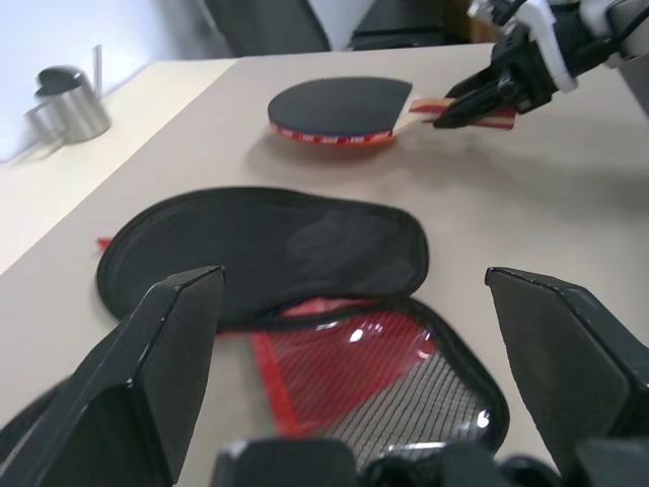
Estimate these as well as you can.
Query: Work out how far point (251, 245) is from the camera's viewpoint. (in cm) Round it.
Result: 34 cm or so.
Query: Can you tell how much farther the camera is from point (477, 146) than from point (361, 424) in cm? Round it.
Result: Point (477, 146) sits 21 cm further back.
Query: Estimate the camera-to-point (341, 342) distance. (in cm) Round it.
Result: Its depth is about 25 cm.
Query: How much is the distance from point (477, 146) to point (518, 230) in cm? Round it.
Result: Roughly 13 cm in a straight line.
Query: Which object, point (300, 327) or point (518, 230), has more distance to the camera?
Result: Point (518, 230), by depth.
